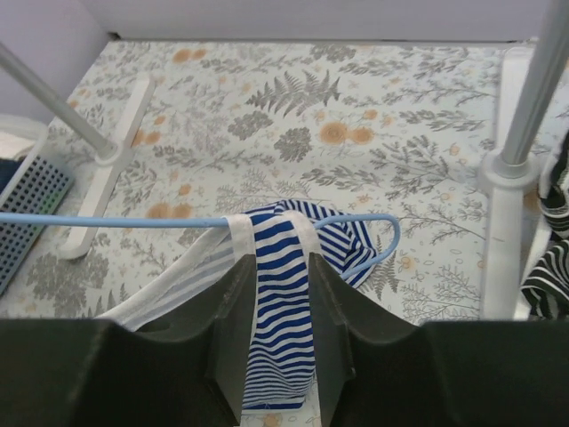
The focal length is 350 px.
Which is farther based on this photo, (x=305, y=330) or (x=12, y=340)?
(x=305, y=330)

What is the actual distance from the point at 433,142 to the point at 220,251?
370 millimetres

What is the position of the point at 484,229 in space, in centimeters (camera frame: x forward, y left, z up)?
(38.7, -22.2, -1.4)

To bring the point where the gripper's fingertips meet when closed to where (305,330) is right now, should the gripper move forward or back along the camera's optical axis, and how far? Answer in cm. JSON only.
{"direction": "forward", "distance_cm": 7.3}

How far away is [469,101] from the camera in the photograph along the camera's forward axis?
1.522ft

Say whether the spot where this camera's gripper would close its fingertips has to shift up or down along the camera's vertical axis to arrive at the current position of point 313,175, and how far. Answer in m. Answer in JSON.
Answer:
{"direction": "up", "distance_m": 0.076}

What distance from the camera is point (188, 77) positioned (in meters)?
0.652

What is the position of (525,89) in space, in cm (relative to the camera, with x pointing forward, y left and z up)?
(28.9, -20.2, 10.7)

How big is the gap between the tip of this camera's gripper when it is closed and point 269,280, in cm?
4.6

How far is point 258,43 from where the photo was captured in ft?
2.102

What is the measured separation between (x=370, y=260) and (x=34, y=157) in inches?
19.40

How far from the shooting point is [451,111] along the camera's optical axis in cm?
46.5

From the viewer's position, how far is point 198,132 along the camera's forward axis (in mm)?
579

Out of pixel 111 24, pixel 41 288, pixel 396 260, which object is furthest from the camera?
pixel 111 24

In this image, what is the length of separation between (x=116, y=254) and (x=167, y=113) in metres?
0.268

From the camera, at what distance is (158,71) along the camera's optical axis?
2.254 ft

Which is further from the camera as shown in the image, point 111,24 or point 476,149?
point 111,24

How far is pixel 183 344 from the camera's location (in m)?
0.045

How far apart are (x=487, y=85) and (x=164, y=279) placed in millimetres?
490

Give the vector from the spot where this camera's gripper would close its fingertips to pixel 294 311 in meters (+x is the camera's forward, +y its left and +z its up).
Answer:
(0.060, -0.007, -0.037)

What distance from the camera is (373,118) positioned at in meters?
0.495

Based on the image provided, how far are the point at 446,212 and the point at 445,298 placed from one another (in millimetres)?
102

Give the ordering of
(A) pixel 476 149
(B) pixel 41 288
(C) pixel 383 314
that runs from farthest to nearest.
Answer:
(B) pixel 41 288, (A) pixel 476 149, (C) pixel 383 314

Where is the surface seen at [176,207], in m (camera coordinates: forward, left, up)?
(0.522, 0.162, 0.015)

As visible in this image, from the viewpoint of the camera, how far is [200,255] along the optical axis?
18.0cm

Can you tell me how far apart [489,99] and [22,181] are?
0.666 metres
